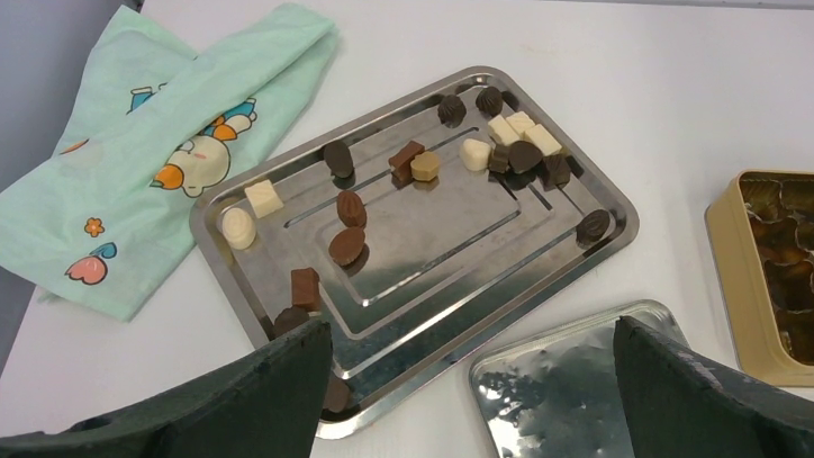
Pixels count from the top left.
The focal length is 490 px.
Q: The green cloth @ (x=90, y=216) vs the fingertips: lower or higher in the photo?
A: Higher.
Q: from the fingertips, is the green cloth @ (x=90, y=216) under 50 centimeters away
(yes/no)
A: Yes.
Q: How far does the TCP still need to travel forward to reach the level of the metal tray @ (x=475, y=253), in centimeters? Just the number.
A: 20.6
